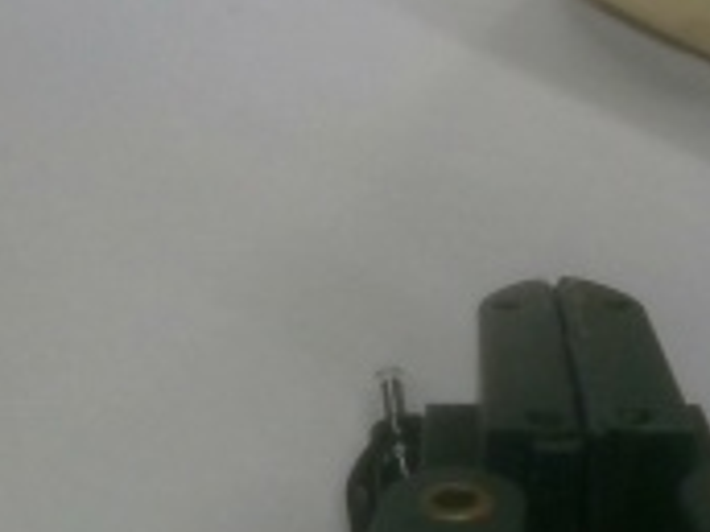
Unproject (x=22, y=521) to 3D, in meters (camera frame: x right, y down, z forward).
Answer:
(-0.056, 0.044, 0.161)

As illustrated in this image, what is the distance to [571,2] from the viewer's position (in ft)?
0.800

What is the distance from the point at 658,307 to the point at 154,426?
10.2 cm

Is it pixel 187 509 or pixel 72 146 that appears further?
pixel 72 146

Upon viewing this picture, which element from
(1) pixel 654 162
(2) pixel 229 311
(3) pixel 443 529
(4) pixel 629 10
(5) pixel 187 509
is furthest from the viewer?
(4) pixel 629 10

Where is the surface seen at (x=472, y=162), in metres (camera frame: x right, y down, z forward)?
(0.028, -0.024, 0.208)

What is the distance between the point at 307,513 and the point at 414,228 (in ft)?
0.223

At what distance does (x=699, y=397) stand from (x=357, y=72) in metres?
0.117

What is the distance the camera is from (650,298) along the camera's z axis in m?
0.183

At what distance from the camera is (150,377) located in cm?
17.8

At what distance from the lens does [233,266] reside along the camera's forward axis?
0.193m

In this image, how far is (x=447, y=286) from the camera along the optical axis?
187 millimetres

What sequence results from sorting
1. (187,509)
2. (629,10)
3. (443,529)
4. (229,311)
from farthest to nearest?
(629,10)
(229,311)
(187,509)
(443,529)

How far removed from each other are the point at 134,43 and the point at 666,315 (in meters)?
0.149

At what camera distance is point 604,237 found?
19.3 cm

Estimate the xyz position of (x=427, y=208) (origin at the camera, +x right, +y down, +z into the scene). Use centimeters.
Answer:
(1.7, -1.3, 20.0)

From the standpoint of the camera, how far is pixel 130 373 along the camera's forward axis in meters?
0.178

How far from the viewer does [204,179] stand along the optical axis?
0.684ft

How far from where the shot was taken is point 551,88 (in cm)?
22.3

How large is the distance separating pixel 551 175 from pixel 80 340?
10.7 cm

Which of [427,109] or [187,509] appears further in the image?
[427,109]

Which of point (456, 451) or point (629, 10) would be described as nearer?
point (456, 451)

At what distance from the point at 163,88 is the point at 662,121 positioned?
0.402 ft
